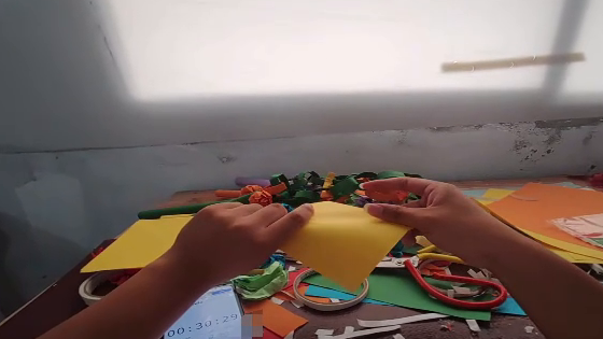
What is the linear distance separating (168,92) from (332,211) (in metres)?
0.581

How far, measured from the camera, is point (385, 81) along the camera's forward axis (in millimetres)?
728

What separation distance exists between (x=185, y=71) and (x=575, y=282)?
2.508 feet

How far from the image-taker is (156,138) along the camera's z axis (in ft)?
2.553

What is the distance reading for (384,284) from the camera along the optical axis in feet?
1.179

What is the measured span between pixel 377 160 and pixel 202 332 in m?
0.616

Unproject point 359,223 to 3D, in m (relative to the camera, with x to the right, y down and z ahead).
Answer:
(0.054, 0.065, 0.300)

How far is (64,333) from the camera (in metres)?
0.244

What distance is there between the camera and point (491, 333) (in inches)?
10.63

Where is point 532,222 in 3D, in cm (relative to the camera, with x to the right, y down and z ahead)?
(34.2, 10.4, 46.6)

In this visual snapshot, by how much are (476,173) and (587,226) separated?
1.265ft

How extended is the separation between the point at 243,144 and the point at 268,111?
0.371 ft

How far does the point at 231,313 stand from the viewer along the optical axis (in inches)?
12.70

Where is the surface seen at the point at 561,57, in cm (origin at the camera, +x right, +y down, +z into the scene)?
(54.0, -30.8, 68.1)

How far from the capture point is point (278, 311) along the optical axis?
1.083ft

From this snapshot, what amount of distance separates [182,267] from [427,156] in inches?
26.46

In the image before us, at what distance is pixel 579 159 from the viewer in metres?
0.766

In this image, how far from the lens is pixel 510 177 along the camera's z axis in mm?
802
